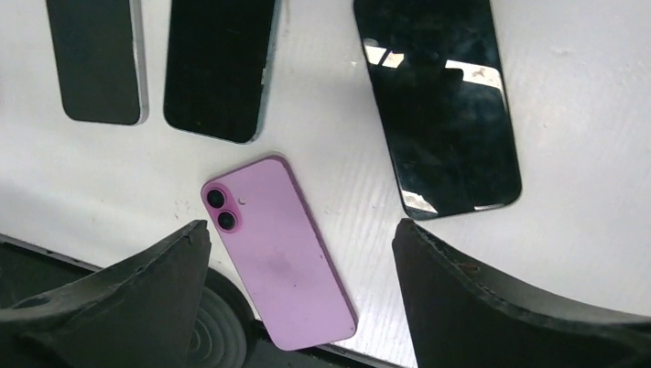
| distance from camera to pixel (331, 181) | 27 cm |
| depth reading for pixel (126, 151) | 30 cm |
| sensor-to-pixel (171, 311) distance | 10 cm |
